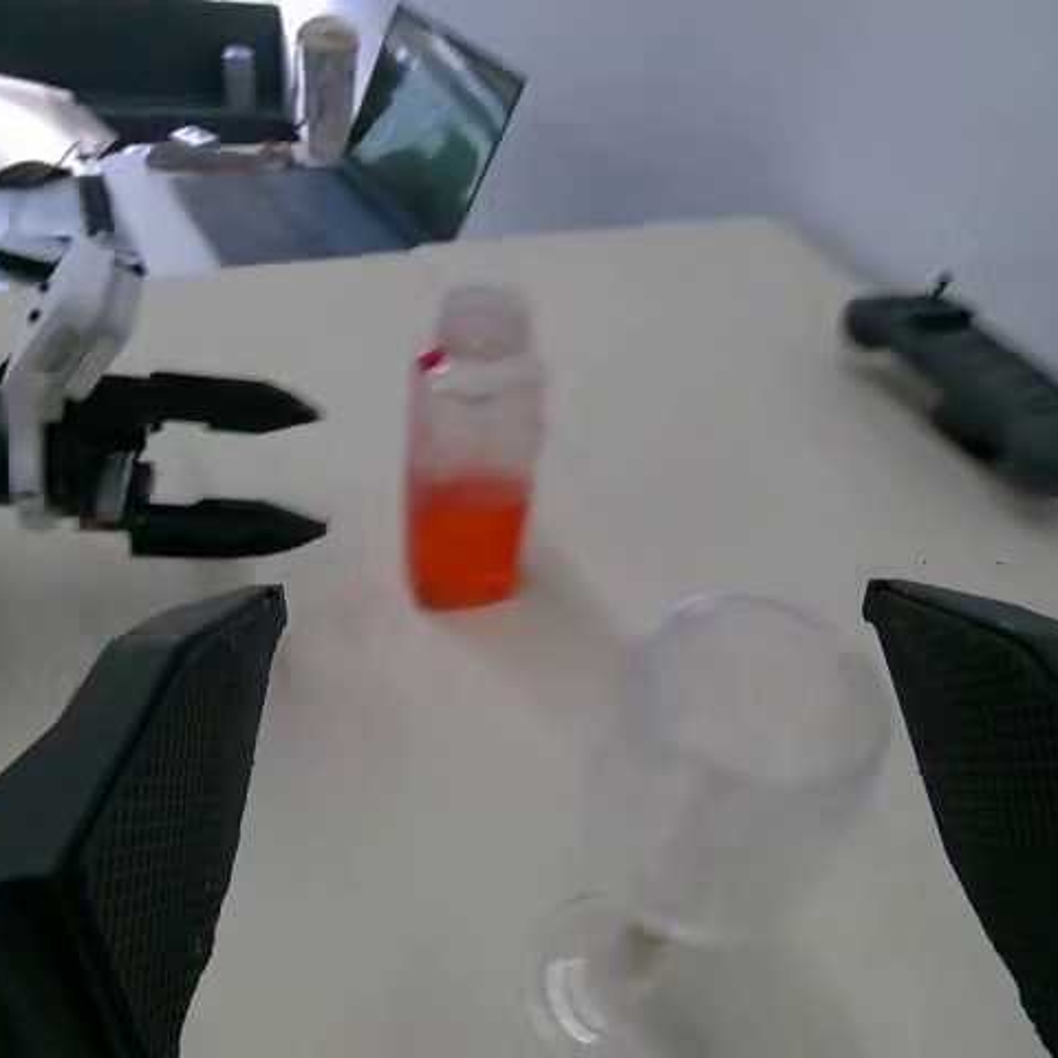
**Question:** Suppose a life-size photo of the white cap seen at x=486, y=318 is scaled to the real-world size of the bottle seen at x=481, y=386. Does it get enlarged?
**Answer:** Yes.

**Question:** With the bottle seen at x=481, y=386 in the right hand and the white cap seen at x=486, y=318 in the left, each pinched across its width, which hand has the larger gap between its fingers, right arm or left arm?
**Answer:** Right arm.

